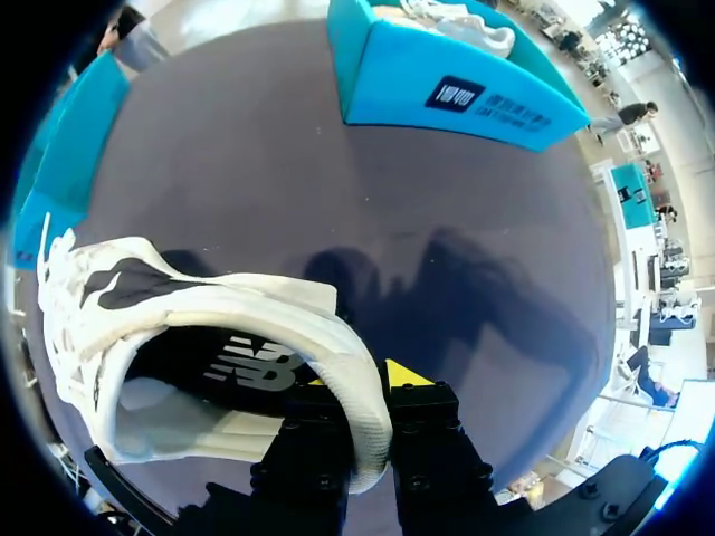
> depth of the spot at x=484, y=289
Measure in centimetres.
~25.6 cm
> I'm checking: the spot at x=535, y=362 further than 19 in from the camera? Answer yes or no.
no
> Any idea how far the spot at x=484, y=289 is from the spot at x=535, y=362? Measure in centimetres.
~16.4 cm
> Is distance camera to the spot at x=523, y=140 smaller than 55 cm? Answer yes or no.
yes
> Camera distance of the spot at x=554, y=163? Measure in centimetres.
~33.0 cm
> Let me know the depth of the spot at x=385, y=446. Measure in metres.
~0.069 m
